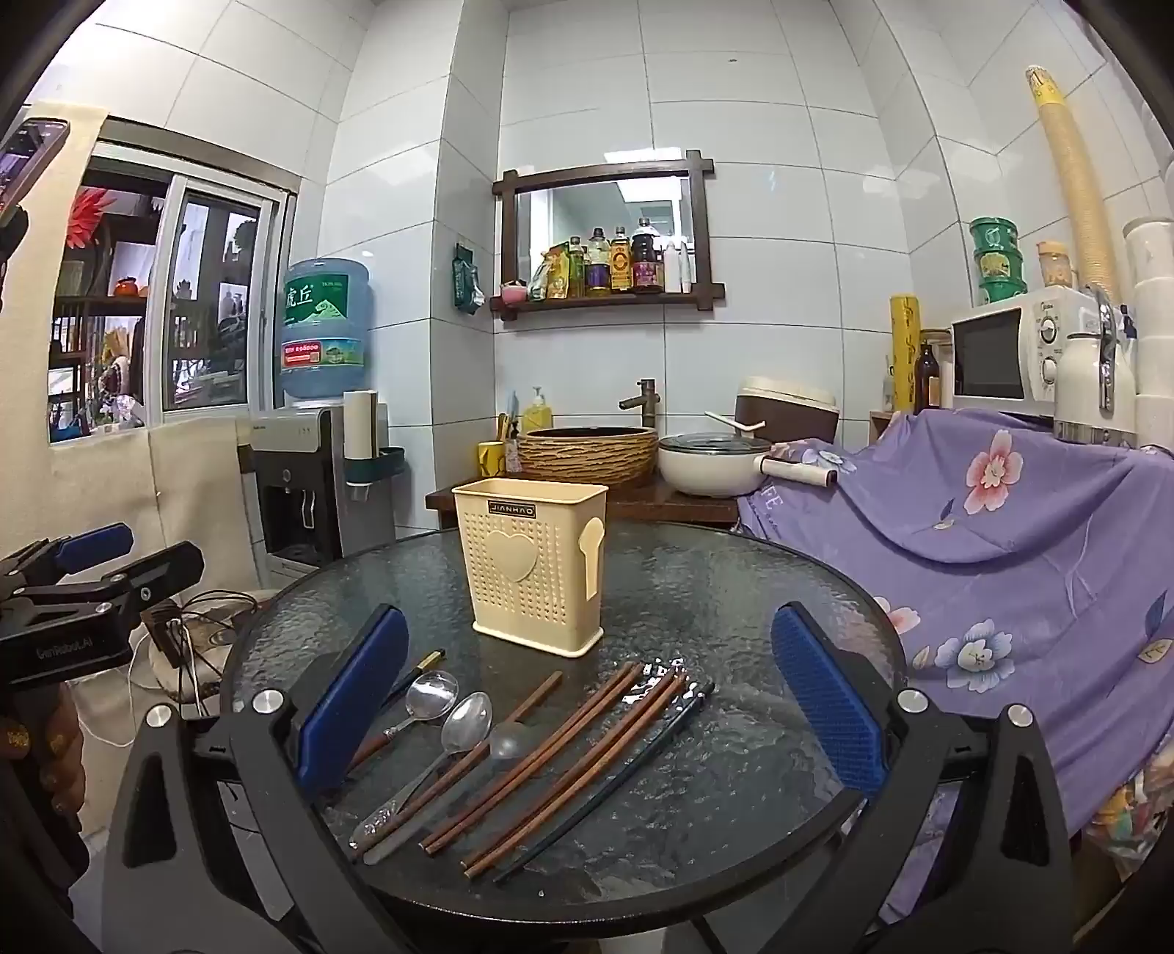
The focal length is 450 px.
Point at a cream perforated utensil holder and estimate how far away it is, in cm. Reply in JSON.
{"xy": [532, 538], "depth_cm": 40.0}
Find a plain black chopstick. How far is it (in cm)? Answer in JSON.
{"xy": [674, 726], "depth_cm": 29.8}
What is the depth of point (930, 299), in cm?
104.0
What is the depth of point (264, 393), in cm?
112.3
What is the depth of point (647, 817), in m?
0.214
